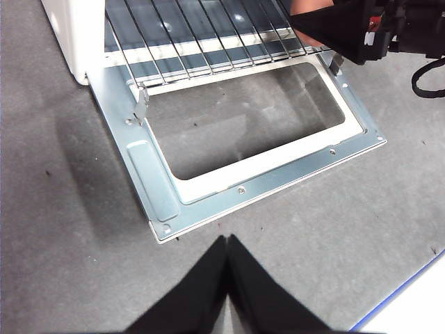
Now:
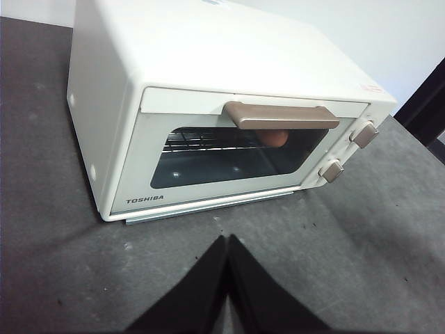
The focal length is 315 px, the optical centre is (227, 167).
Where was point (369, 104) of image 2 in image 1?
out of view
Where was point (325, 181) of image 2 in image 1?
hidden
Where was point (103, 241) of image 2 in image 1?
[87, 108]
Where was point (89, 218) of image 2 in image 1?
[66, 82]
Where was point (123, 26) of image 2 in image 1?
out of view
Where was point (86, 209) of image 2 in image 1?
[62, 72]
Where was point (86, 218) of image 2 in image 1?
[63, 82]
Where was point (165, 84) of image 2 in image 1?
out of view
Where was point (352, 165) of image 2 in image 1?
hidden
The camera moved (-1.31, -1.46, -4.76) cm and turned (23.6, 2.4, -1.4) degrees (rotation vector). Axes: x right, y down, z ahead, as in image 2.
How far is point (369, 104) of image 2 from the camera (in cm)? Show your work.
Match in image 1: out of view, so can't triangulate
Depth ≈ 40.1 cm
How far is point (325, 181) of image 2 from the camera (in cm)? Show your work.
Match in image 1: hidden, so can't triangulate
Depth ≈ 53.9 cm
